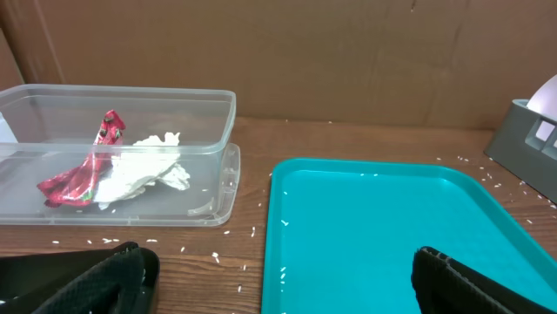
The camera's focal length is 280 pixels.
sideways alignment to the teal tray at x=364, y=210: right: 0.110 m
the red wrapper left/right from fingers: left: 0.243 m
